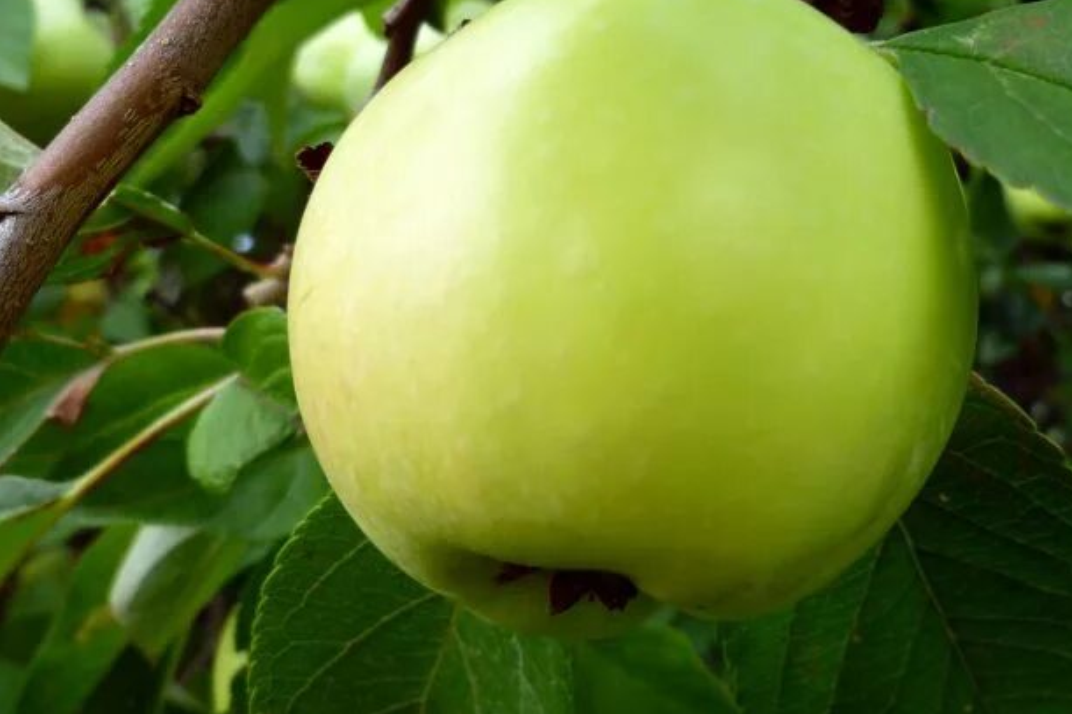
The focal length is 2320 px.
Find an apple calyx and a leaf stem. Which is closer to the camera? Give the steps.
Apple calyx: pixel (578, 586), depth ~ 23.0 cm
Leaf stem: pixel (144, 437), depth ~ 31.5 cm
Compare the depths: 23.0 < 31.5
Closer: apple calyx
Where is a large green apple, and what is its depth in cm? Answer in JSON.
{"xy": [630, 299], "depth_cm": 20.4}
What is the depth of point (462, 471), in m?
0.209
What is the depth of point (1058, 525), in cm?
27.0
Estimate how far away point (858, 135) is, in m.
0.215
